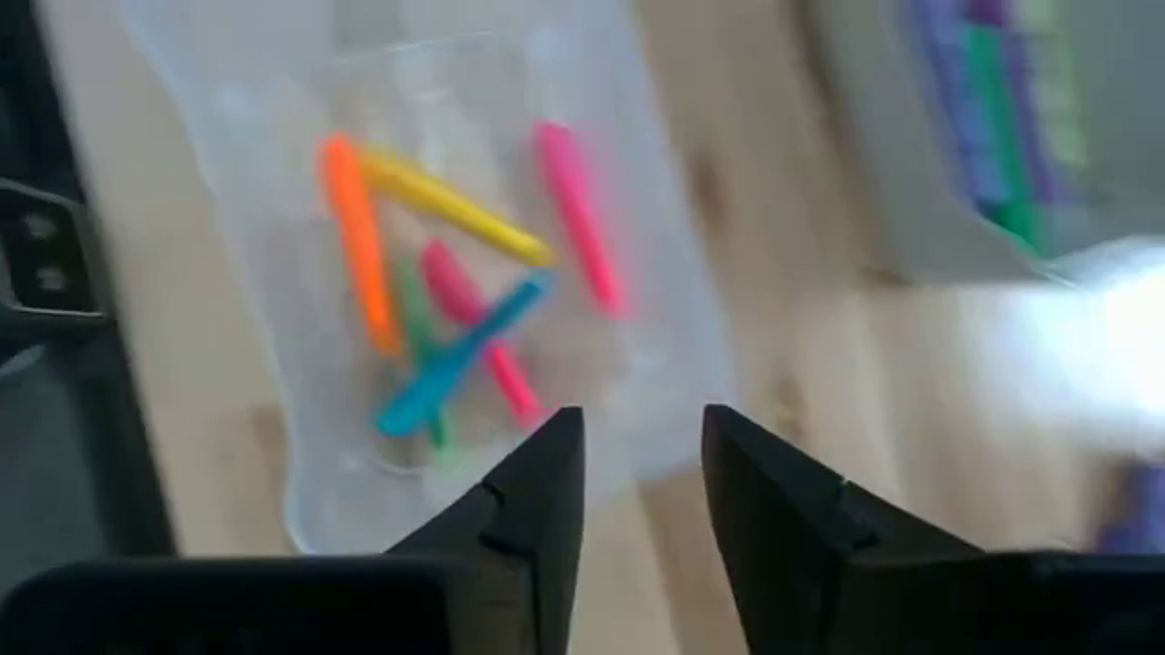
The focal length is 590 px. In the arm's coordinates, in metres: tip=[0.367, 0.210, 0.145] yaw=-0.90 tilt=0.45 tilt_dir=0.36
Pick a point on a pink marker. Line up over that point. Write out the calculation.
Pink marker: at (559, 153)
Spot straight below the gripper: (565, 395)
Error right in the picture ≈ -0.004 m
Error up in the picture ≈ 0.106 m
Picture right, in the arm's axes = (cos(yaw), sin(yaw)) = (cos(-0.90), sin(-0.90)) = (0.622, -0.783)
Picture up, in the arm's axes = (-sin(yaw), cos(yaw)) = (0.783, 0.622)
Move = error right × picture right + error up × picture up = -0.004 × (0.622, -0.783) + 0.106 × (0.783, 0.622) = (0.081, 0.069) m
Goal = tip + move = (0.367, 0.210) + (0.081, 0.069) = (0.448, 0.279) m
Distance to move = √(0.081² + 0.069²) = 0.106 m
Lined up already (within 0.02 m)? 0.106 ≥ 0.02, so no
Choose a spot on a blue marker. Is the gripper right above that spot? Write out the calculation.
Blue marker: at (410, 408)
Spot straight below the gripper: (565, 395)
Error right in the picture ≈ -0.062 m
Error up in the picture ≈ -0.004 m
Picture right, in the arm's axes = (cos(yaw), sin(yaw)) = (cos(-0.90), sin(-0.90)) = (0.622, -0.783)
Picture up, in the arm's axes = (-sin(yaw), cos(yaw)) = (0.783, 0.622)
Move = error right × picture right + error up × picture up = -0.062 × (0.622, -0.783) + (-0.004) × (0.783, 0.622) = (-0.042, 0.046) m
Goal = tip + move = (0.367, 0.210) + (-0.042, 0.046) = (0.325, 0.256) m
Distance to move = √((-0.042)² + 0.046²) = 0.062 m
Lined up (within 0.02 m)? 0.062 ≥ 0.02, so no
